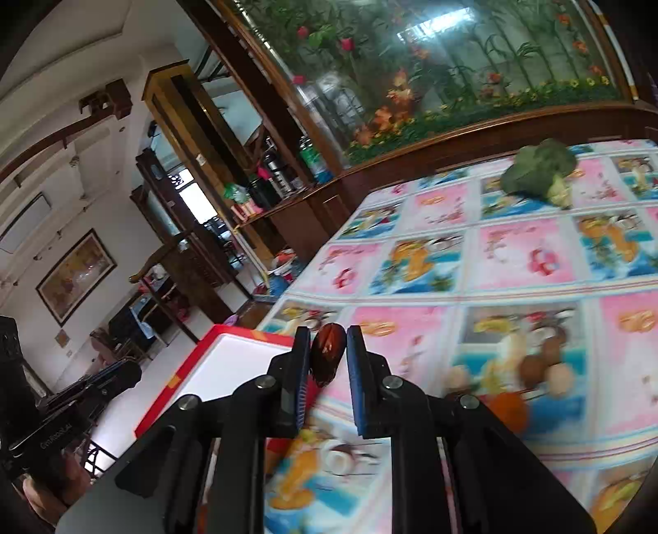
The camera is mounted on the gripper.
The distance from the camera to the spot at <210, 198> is two thousand one hundred forty-five millimetres.
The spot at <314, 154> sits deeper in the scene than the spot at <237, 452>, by one thousand three hundred thirty millimetres.
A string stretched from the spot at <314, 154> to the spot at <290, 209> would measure three hundred ninety-five millimetres.
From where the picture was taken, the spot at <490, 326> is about one hundred ninety millimetres away.
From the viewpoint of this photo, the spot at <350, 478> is one hundred forty-seven millimetres away.
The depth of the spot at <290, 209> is one thousand five hundred ninety millimetres.
